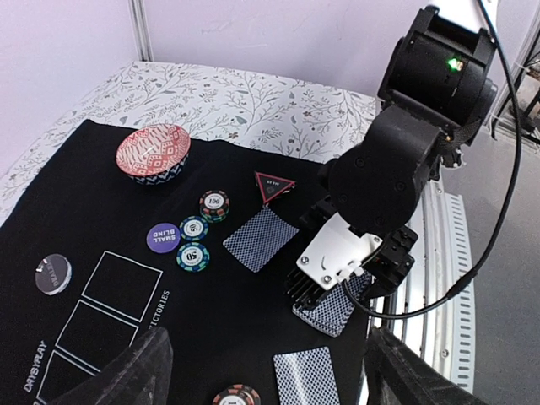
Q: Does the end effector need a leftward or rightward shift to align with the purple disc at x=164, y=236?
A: left
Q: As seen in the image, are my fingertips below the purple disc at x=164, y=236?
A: yes
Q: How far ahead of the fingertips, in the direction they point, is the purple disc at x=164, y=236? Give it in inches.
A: 9.6
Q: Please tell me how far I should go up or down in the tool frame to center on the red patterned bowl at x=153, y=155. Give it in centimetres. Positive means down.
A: 4.0
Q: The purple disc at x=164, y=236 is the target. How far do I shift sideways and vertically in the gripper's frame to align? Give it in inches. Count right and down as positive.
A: (-5.5, 4.5)
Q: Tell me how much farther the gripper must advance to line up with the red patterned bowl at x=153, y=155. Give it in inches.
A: 14.6
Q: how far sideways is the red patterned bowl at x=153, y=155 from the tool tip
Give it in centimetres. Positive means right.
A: -19.1
